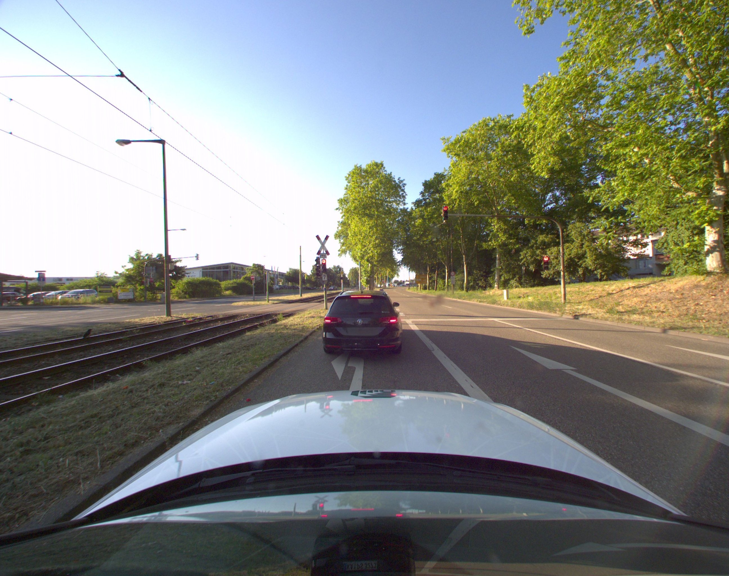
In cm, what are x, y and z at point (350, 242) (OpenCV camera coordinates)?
(-387, -846, 5360)

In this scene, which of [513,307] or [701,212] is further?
[513,307]

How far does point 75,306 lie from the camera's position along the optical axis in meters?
28.6

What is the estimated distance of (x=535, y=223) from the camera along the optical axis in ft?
102

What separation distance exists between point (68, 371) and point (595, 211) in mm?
34486

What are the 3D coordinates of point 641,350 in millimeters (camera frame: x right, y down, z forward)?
(6146, 1436, 6165)

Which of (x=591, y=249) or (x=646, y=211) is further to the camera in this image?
(x=591, y=249)

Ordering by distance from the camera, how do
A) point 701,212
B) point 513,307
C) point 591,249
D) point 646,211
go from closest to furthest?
point 701,212
point 646,211
point 513,307
point 591,249

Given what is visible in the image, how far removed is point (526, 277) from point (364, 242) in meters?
22.9

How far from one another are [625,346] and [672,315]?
6286 millimetres

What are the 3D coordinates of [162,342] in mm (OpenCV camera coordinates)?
(-6248, 1675, 8220)

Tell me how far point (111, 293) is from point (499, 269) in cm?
4968

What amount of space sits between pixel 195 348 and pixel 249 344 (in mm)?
1682

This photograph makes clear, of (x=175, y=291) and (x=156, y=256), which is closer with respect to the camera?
(x=156, y=256)

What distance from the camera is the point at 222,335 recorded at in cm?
988

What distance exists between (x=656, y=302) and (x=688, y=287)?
1.36 meters

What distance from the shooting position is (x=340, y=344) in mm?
5525

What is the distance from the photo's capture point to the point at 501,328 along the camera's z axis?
9700mm

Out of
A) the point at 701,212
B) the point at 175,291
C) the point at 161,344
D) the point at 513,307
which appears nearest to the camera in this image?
the point at 161,344

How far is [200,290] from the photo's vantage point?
48.8 metres

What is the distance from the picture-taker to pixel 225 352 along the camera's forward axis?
5.96 meters

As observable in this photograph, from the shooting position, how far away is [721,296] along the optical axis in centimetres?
1044

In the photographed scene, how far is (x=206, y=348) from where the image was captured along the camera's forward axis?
21.5 ft
